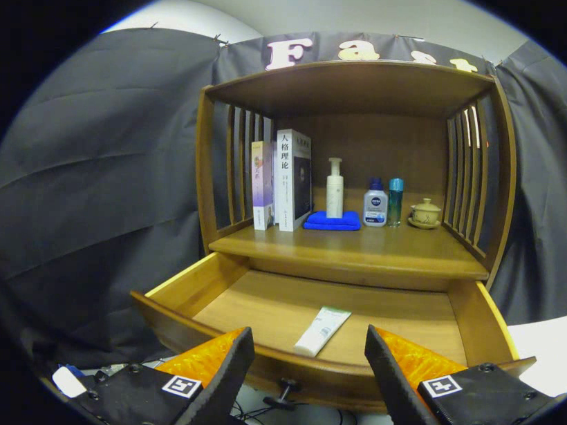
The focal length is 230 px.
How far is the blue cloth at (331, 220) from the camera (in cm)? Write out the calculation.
True span: about 12.7 cm
Endpoints: (305, 220), (359, 220)
Span in the image = 359 - 305 = 54 px
Distance from the camera = focal length * true span / span in the image = 230 * 12.7 / 54 = 54.1 cm
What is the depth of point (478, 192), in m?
0.358
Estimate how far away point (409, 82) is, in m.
0.301
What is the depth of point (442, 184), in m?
0.574
